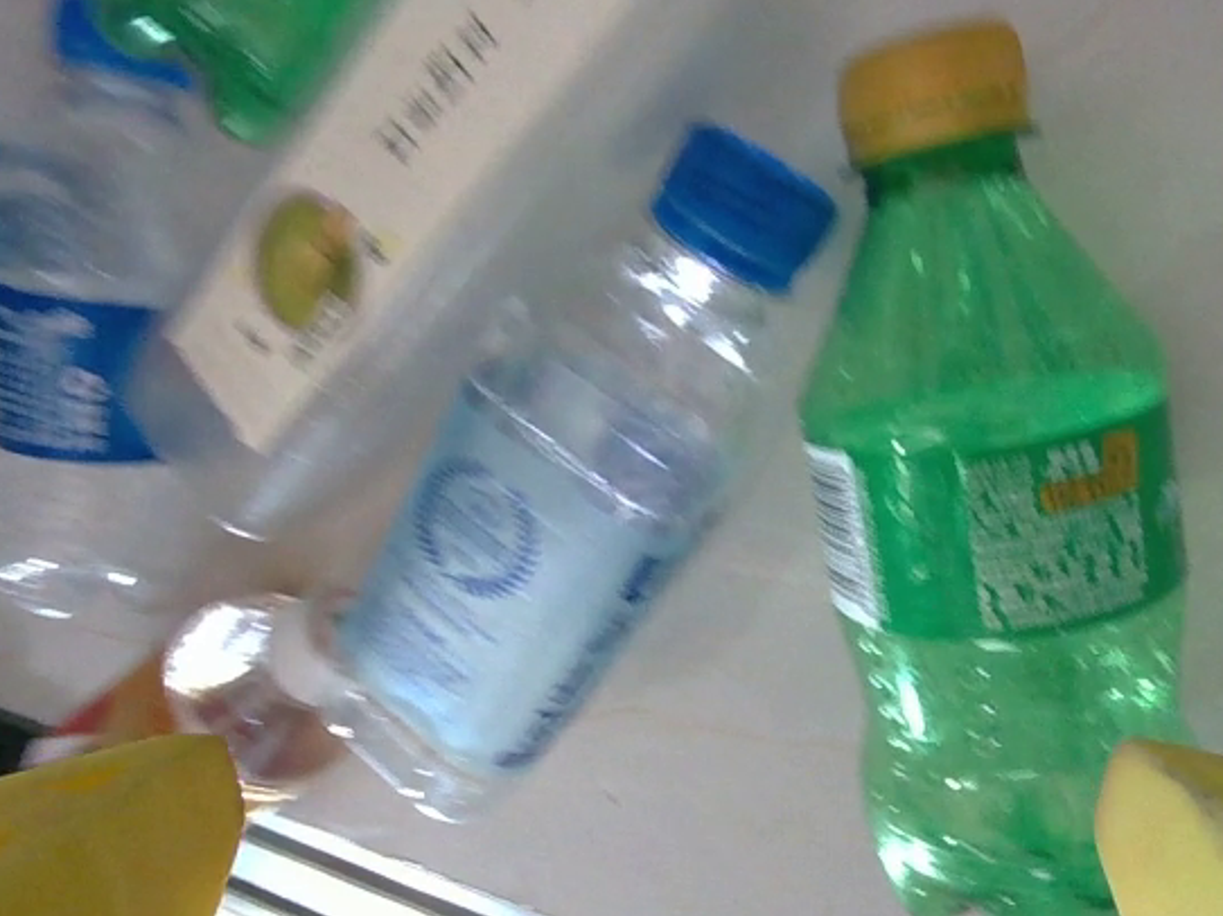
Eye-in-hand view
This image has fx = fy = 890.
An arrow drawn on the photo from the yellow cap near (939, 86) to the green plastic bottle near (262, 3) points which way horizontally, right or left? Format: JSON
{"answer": "left"}

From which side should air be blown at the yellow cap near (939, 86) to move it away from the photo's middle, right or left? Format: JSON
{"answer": "left"}

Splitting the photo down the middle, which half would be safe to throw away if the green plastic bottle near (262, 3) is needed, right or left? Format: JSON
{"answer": "right"}

